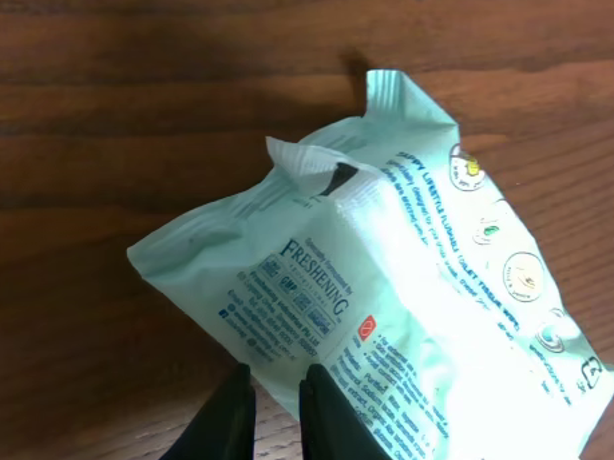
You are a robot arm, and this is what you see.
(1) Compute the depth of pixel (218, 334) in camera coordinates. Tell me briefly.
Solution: About 9.5 cm.
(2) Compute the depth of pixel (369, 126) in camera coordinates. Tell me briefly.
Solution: About 11.6 cm.
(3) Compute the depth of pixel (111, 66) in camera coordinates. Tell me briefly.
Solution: About 10.5 cm.
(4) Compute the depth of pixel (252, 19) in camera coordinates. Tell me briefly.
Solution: About 11.7 cm.
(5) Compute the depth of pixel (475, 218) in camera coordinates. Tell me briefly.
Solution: About 10.5 cm.
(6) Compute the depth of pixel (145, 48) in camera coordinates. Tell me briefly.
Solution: About 10.8 cm.
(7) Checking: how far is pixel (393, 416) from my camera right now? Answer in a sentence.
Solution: That's 9.9 cm.
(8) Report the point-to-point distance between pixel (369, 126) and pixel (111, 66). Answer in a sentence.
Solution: The distance is about 6.8 cm.
